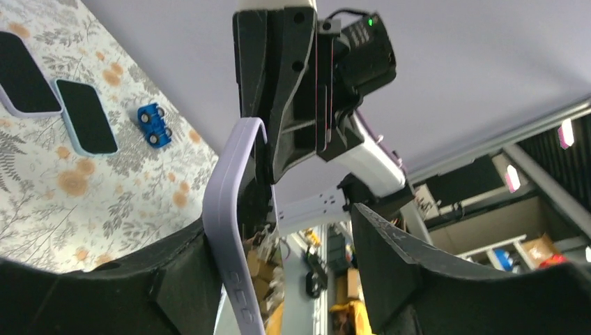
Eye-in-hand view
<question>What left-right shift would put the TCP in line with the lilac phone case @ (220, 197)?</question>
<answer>2.4 cm left</answer>
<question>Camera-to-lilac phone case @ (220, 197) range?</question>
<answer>approximately 10.2 cm</answer>
